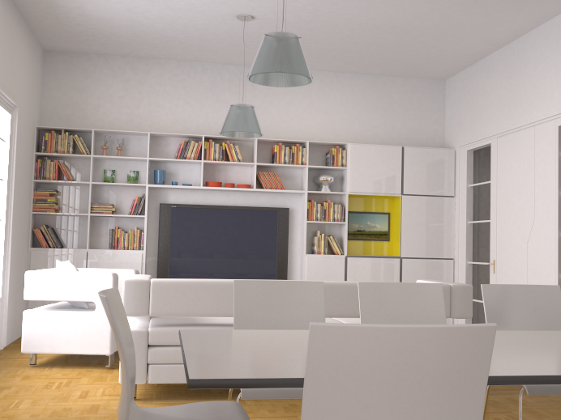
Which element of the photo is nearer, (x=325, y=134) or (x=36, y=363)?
(x=36, y=363)

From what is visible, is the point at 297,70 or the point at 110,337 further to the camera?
the point at 110,337

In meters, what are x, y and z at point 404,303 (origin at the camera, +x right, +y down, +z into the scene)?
(0.67, 0.50, 3.84)

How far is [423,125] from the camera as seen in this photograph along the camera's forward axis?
9.91 metres

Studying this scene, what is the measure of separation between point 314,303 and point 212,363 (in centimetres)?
146

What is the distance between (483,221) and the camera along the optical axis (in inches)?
343

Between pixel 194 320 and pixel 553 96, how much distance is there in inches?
168

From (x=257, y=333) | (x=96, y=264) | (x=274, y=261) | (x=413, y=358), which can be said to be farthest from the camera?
(x=274, y=261)

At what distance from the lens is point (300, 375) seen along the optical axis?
84.7 inches

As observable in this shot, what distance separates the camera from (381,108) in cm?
982

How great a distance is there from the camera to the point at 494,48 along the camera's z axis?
27.3ft

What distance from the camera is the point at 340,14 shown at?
7.34 meters

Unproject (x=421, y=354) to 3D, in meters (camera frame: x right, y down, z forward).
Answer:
(0.34, 0.35, 1.72)

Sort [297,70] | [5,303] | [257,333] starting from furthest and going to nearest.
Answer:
[5,303]
[297,70]
[257,333]

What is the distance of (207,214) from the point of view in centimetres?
921

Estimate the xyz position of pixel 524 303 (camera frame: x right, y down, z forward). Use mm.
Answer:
(1357, 518, 3952)

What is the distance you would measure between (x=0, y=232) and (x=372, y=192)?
4513 millimetres

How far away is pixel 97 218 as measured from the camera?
9.07m

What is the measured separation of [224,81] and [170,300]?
496 centimetres

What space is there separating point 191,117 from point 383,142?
262 cm

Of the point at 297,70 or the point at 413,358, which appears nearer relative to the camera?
the point at 413,358

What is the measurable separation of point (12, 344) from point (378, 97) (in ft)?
18.2

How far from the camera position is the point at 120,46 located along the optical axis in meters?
8.83
